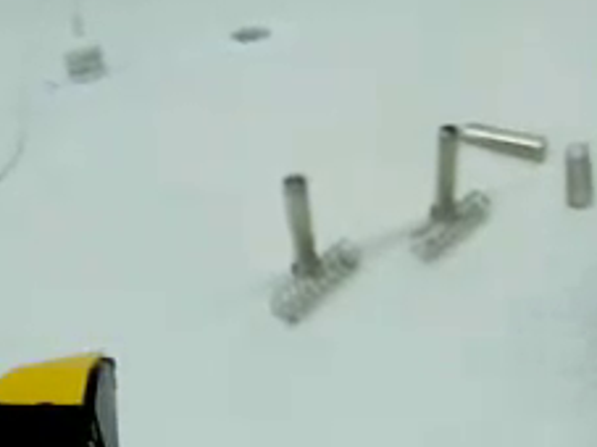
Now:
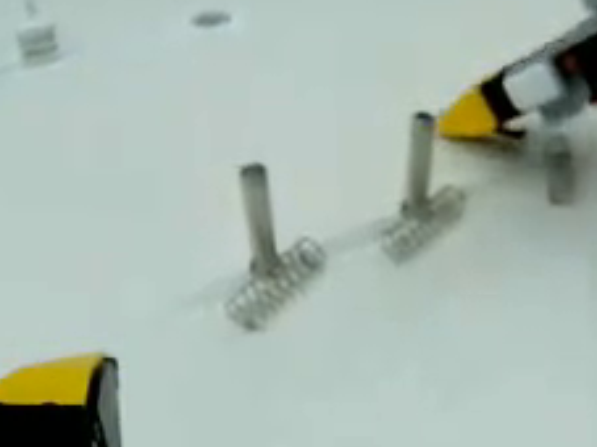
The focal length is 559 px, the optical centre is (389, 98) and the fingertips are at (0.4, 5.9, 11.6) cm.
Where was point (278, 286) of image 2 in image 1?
[318, 284]
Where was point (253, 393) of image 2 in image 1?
[293, 381]
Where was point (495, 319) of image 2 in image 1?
[517, 314]
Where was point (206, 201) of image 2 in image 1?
[247, 209]
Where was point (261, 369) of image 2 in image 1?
[297, 364]
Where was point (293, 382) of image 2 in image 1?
[329, 371]
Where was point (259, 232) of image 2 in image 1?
[300, 236]
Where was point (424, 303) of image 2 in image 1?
[452, 302]
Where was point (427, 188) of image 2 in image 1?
[454, 193]
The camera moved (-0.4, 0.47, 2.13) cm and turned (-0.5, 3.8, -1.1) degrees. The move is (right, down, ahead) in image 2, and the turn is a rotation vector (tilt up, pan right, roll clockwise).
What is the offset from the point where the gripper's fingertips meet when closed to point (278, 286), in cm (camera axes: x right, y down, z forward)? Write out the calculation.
Same point in image 1: (318, 284)
Lens distortion: small
With the camera's turn undone = (318, 284) rotated by (0.5, -3.8, 1.1) degrees = (277, 279)
Disparity in y = 279 − 286 = -7 px, too small to triangulate
Depth ≈ 23.9 cm
Right of the camera ≈ -5.0 cm
Down from the camera ≈ 8.5 cm
Offset = (right, down, depth) − fingertips = (-5.0, 8.5, 23.9) − (0.4, 5.9, 11.6) = (-5.4, 2.6, 12.3) cm
Would closing now pinch that exact spot? no
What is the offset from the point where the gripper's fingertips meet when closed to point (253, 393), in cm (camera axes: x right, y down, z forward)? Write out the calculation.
Same point in image 1: (293, 381)
Lens distortion: too large to triangulate
Depth ≈ 19.1 cm
Right of the camera ≈ -5.3 cm
Down from the camera ≈ 11.5 cm
Offset = (right, down, depth) − fingertips = (-5.3, 11.5, 19.1) − (0.4, 5.9, 11.6) = (-5.7, 5.6, 7.5) cm
Would closing now pinch that exact spot? no
